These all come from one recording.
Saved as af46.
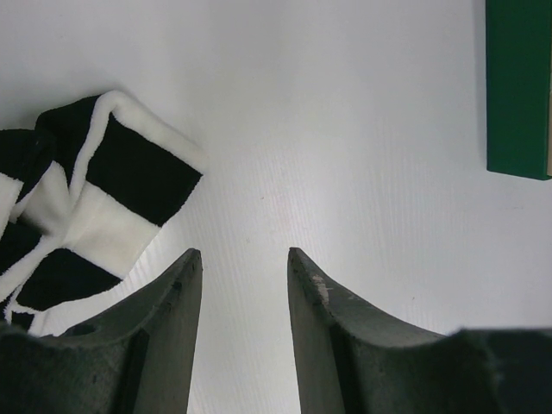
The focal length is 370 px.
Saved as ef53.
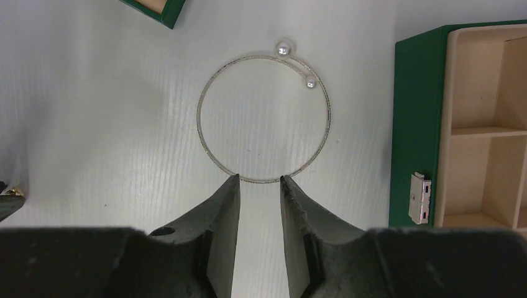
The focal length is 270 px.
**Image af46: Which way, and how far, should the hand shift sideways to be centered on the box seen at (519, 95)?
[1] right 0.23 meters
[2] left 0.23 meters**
[1] right 0.23 meters

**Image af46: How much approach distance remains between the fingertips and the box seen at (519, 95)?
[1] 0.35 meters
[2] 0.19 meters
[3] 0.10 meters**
[2] 0.19 meters

